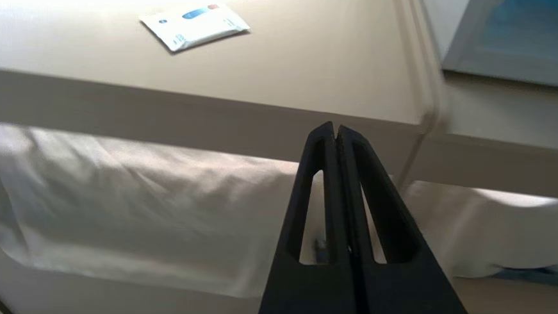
How far away does the spot at <159, 288> sit from the point where this was shot? Tell me briefly.
=> Estimated at 89.3 centimeters.
Find the distance between the spot at <553, 283> and the camera. Tell me briefly.
=> Estimated at 91.4 centimeters.
Does the spot at <507, 44> or the spot at <215, 160> sit farther from the camera? Tell me briefly.
=> Farther: the spot at <215, 160>
Measure the straight-line distance from the spot at <352, 109> to the spot at <467, 114>. Tell me briefly.
=> Looks like 15.4 centimeters.
I want to know how far the spot at <507, 44> is from the spot at <117, 7>. Tell me briefly.
=> Close to 55.7 centimeters.
